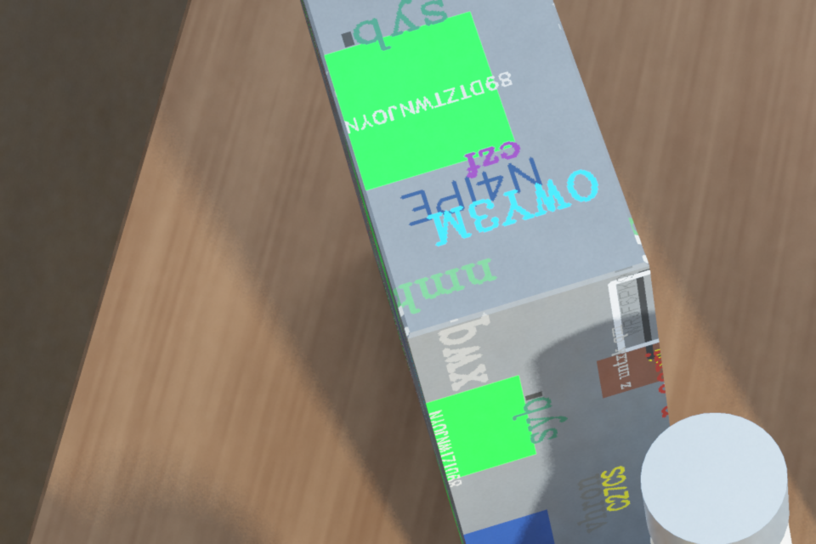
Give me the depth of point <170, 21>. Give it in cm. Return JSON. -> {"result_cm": 137.4}
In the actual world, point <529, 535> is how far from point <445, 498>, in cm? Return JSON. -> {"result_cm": 14.1}
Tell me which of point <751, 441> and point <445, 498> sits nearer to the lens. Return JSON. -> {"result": "point <751, 441>"}
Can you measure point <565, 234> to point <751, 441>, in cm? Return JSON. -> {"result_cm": 6.4}
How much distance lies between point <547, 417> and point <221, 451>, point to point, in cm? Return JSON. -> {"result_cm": 22.6}
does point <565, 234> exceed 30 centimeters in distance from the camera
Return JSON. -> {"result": true}
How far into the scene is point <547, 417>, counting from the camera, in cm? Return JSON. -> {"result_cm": 67.6}
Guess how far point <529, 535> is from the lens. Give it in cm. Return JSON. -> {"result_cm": 72.6}
